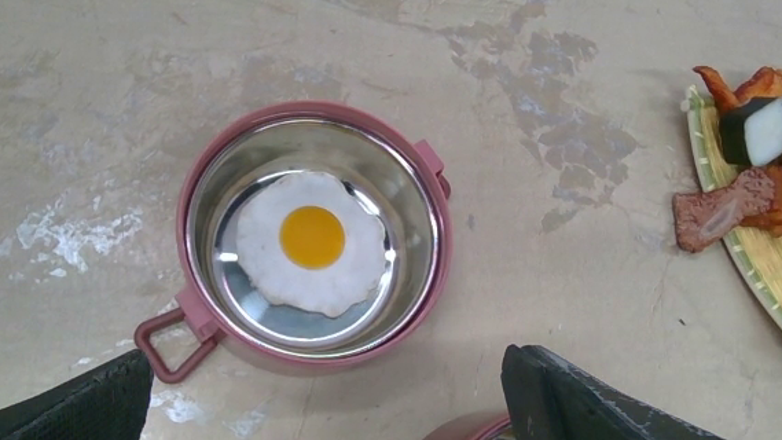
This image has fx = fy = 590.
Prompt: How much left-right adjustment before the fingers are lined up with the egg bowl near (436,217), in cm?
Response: From here, 4.6cm to the right.

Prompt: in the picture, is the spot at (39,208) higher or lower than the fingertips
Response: The spot at (39,208) is higher in the picture.

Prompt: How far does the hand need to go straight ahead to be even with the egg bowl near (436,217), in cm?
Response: Around 15.7cm to go.

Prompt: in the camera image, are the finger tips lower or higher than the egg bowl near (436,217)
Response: In the camera image, the finger tips appear lower than the egg bowl near (436,217).

